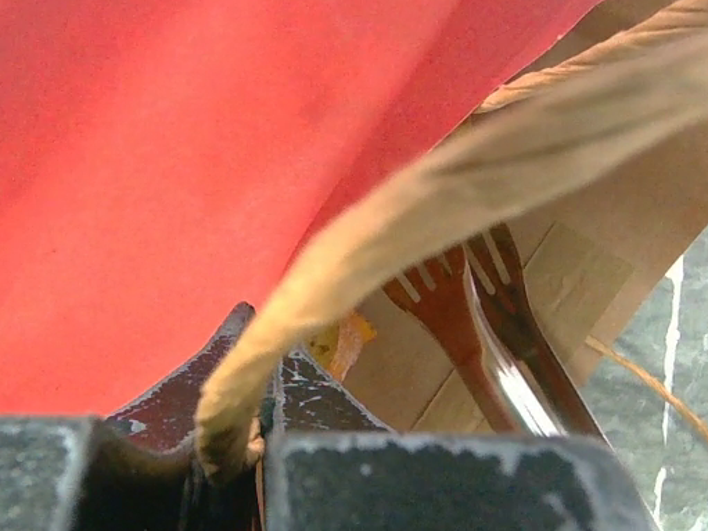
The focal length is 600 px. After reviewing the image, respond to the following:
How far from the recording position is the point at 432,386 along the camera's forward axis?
0.20 meters

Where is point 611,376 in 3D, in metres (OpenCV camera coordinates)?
(0.127, 0.055, 0.315)

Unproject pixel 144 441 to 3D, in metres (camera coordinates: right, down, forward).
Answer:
(-0.025, 0.021, 0.070)

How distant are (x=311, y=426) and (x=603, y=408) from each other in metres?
0.27

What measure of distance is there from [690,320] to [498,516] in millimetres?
328

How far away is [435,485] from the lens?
1.31 inches

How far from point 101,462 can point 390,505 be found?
0.70 inches

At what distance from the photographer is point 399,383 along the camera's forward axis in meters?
0.20

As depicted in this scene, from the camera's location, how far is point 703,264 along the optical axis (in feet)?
1.06

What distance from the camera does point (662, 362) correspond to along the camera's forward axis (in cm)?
31.6

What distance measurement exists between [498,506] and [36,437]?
26mm

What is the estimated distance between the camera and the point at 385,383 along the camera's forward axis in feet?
0.65

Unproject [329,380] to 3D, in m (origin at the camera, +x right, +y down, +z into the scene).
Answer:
(-0.004, 0.018, 0.096)

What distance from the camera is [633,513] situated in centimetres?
3.4

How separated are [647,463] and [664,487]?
0.01 metres

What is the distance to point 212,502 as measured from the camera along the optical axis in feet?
0.21

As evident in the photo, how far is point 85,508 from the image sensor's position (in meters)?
0.03
